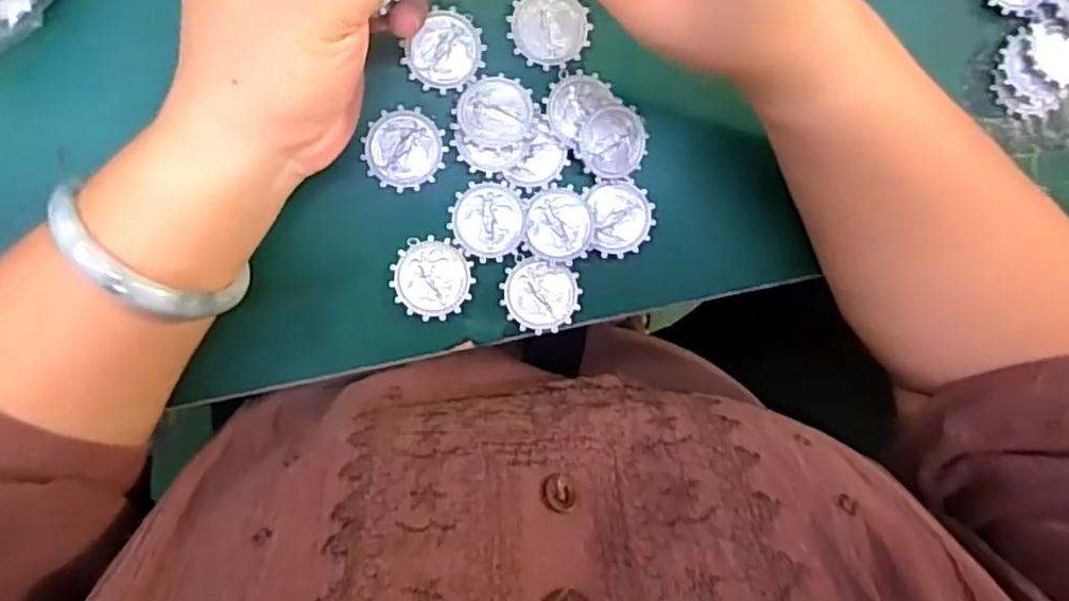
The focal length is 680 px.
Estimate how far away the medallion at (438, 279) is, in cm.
28.7
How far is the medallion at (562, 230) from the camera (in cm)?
29.1
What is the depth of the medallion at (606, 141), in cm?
28.8
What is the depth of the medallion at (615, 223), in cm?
29.2
